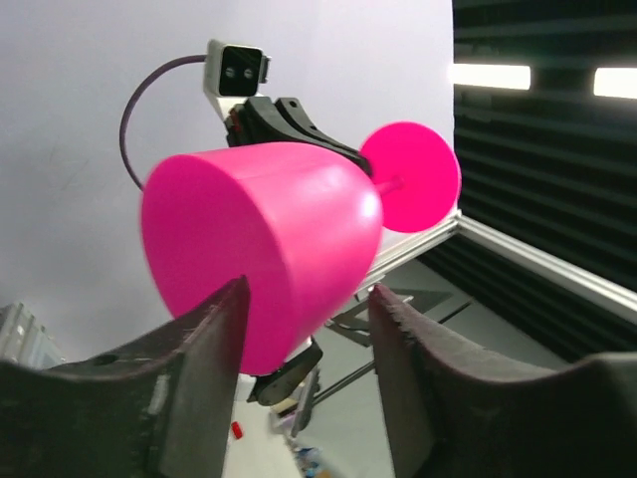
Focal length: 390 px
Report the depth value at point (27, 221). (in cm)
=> 61.7 cm
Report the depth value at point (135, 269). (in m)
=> 0.732 m
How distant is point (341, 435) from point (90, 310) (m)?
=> 3.091 m
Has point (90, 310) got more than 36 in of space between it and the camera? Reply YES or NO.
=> NO
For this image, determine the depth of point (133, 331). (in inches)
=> 30.9 in
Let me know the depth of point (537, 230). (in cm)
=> 286.7 cm
